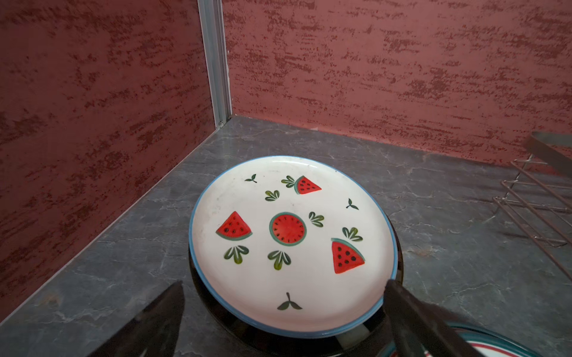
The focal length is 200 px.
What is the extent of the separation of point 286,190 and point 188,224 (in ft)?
0.417

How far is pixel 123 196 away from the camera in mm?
309

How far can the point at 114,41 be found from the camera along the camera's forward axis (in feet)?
0.830

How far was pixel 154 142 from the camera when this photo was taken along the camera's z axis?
34.4cm

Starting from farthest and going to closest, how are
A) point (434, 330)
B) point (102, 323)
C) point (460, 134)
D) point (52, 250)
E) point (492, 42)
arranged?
point (460, 134) > point (492, 42) > point (52, 250) > point (102, 323) > point (434, 330)

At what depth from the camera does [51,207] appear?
0.737 ft

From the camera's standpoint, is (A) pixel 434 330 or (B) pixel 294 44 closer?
(A) pixel 434 330

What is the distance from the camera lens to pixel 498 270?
0.754ft

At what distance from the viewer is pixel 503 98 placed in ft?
1.184

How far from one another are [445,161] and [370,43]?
257mm

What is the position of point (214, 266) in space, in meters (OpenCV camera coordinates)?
(-0.059, 0.071, 0.173)

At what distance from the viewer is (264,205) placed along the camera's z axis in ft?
0.773

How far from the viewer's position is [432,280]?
21.7 centimetres

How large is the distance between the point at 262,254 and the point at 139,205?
0.188 m

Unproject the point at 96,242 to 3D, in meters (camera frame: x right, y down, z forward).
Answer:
(-0.206, 0.067, 0.222)

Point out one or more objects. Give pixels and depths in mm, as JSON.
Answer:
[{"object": "dark striped-rim plate", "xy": [266, 344], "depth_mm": 144}, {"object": "white watermelon-print plate", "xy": [290, 198], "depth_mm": 251}]

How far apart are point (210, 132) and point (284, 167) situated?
30.4 centimetres

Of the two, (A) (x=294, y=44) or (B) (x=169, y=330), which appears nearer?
(B) (x=169, y=330)
